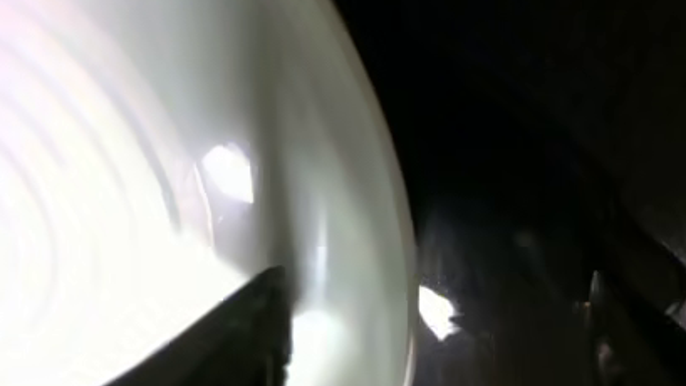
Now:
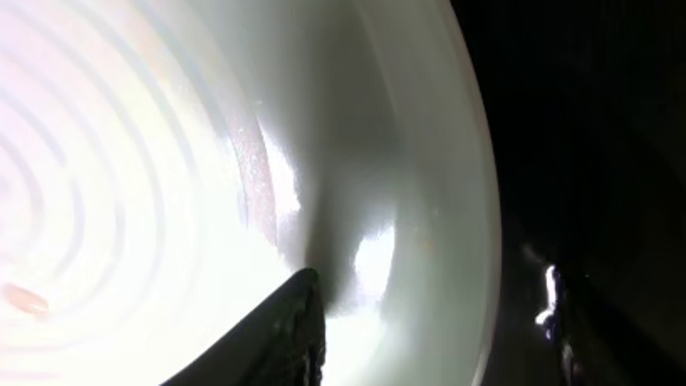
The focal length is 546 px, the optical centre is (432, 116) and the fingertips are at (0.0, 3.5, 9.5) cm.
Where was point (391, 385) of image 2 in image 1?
[339, 383]
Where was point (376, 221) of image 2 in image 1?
[319, 222]
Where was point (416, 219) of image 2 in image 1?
[347, 225]
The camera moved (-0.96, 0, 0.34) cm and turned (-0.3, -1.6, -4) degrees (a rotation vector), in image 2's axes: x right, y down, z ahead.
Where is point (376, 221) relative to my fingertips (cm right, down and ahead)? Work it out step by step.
In image 1: (319, 222)
Lens distortion: small
Corrected for the turn = (319, 222) rotated by (0.3, 1.6, 4) degrees = (328, 211)
Parallax in x = 328 - 376 = -48 px
Pixels from centre = 328 - 432 = -104 px
Depth = (focal length * move right - pixels from centre * move ahead) / parallax = (546 * (-0.96) - (-104) * 0.34) / (-48) = (-524.16 - (-35.36)) / (-48) = -488.8 / (-48) = 10.2 cm
Right of the camera = (x - centre x) * depth / focal length = (376 - 432) * 10.2 / 546 = -1.0 cm
Down from the camera = (y - centre y) * depth / focal length = (221 - 116) * 10.2 / 546 = 2.0 cm
Offset = (right, down, depth) - fingertips = (-1.0, 2.0, 10.2) - (0.0, 3.5, 9.5) = (-1.0, -1.5, 0.7) cm
Between the fingers? maybe
